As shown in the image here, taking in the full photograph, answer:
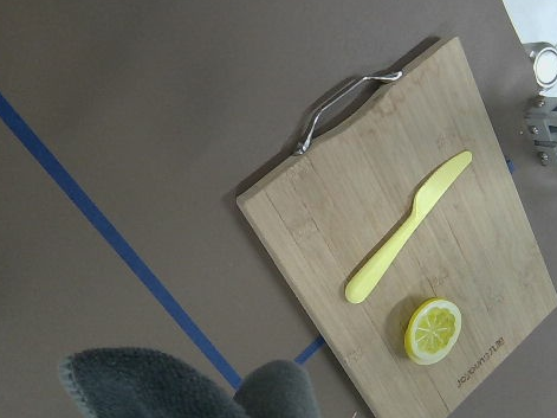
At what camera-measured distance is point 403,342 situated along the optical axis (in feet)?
1.672

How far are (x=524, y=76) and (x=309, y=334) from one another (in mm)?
322

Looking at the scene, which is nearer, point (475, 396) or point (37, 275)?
point (37, 275)

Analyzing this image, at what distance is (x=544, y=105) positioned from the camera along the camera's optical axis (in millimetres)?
538

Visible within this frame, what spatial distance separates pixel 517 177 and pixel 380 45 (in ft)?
0.696

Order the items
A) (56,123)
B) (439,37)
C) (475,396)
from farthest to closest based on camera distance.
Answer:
(475,396) → (439,37) → (56,123)

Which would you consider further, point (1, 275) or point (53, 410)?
point (53, 410)

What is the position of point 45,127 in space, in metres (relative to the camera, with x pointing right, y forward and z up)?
(-0.153, 0.353, 0.054)

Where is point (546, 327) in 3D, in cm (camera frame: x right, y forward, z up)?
(30.3, 64.3, -13.4)

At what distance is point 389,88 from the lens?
1.491ft

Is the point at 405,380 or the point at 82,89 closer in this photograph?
the point at 82,89

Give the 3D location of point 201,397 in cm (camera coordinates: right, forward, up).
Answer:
(-2.5, 17.7, -6.0)

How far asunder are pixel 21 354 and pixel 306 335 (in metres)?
0.232

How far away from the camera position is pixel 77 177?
0.369 m

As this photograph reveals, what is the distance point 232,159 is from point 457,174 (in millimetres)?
213

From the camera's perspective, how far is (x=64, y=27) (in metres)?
0.345

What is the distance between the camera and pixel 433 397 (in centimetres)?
55.8

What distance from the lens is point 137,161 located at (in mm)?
386

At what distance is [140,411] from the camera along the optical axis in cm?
18.2

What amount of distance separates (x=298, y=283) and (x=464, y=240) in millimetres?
179

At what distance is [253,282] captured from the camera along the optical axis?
45.1 centimetres

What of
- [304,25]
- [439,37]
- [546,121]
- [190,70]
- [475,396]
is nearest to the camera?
[190,70]

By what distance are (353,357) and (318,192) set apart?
15.8 centimetres
